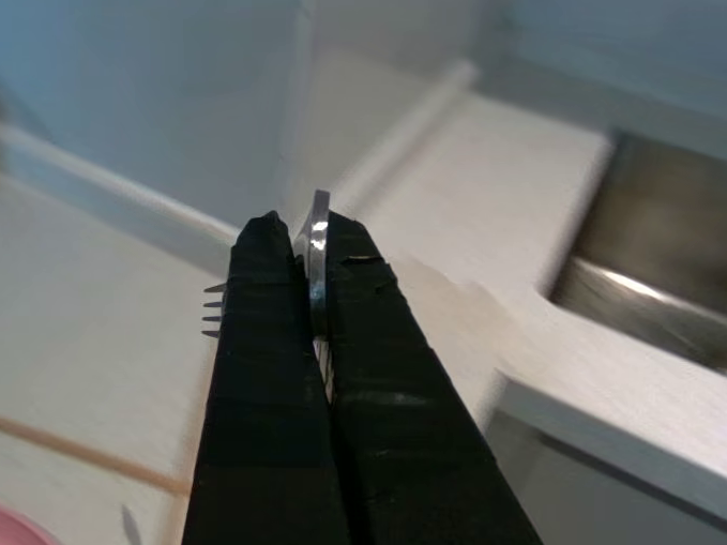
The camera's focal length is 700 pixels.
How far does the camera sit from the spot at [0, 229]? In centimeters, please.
58.3 centimeters, roughly.
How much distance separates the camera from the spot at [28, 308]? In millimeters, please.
Approximately 519 millimeters.
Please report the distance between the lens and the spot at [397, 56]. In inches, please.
I'd estimate 24.4 inches.
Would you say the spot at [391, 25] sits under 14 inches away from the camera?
no
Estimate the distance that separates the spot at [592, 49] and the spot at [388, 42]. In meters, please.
0.567 meters or so.
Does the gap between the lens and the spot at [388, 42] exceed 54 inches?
no
